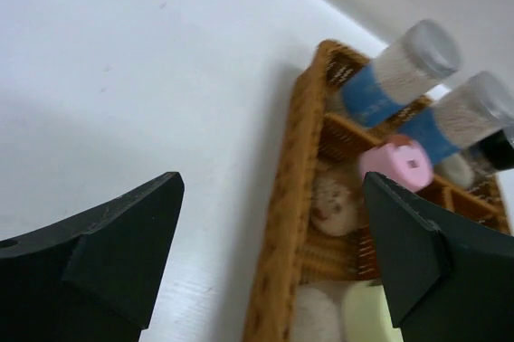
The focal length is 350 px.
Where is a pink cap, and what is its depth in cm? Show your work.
Position in the image: (396, 166)
Opposite edges: (363, 152), (433, 170)
Size in pixels = sqrt((433 - 363)^2 + (170 - 152)^2) = 72 px
True size: about 5.7 cm
Distance = focal length * true size / size in pixels = 350 * 5.7 / 72 = 27.7 cm
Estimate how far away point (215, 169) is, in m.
0.317
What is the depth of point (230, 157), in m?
0.331
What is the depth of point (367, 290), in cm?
20.9
